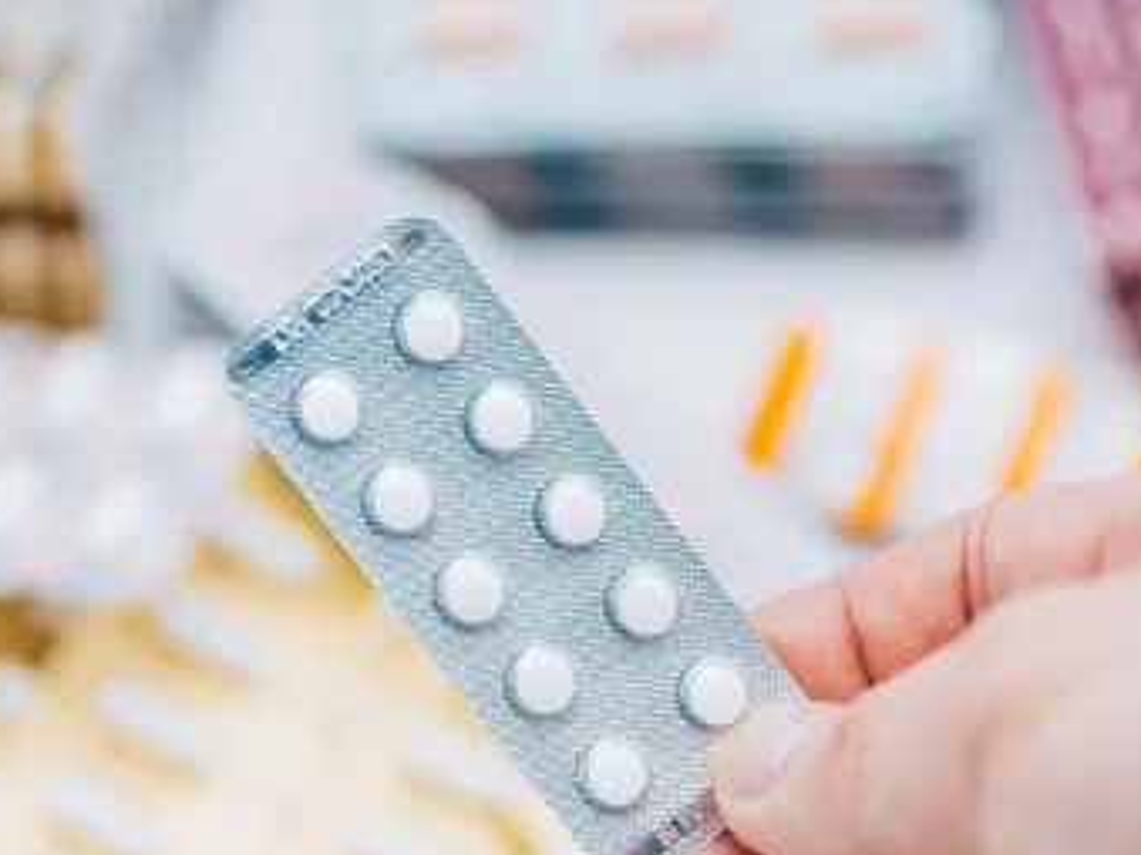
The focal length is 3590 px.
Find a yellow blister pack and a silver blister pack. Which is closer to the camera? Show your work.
Yellow blister pack: pixel (156, 782), depth ≈ 56.8 cm
Silver blister pack: pixel (513, 543), depth ≈ 44.1 cm
Compare the depths: 44.1 < 56.8
Closer: silver blister pack
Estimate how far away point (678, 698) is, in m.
0.44
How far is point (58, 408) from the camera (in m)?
0.57
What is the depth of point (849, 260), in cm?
61.6
